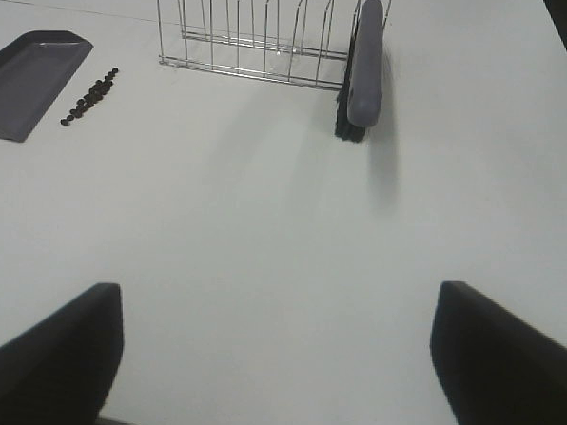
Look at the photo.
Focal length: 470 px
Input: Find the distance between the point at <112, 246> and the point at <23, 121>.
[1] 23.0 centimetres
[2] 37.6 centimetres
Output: [1] 23.0 centimetres
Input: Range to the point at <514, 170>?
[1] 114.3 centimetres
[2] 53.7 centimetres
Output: [2] 53.7 centimetres
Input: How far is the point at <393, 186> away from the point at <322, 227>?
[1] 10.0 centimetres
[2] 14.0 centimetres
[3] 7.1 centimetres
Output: [1] 10.0 centimetres
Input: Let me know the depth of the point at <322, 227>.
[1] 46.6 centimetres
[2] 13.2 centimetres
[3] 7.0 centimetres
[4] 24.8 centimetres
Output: [1] 46.6 centimetres
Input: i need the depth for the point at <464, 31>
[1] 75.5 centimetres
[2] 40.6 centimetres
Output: [1] 75.5 centimetres
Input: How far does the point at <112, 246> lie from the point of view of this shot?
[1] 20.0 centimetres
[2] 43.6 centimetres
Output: [2] 43.6 centimetres
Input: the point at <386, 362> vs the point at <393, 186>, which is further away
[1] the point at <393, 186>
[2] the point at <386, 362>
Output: [1] the point at <393, 186>
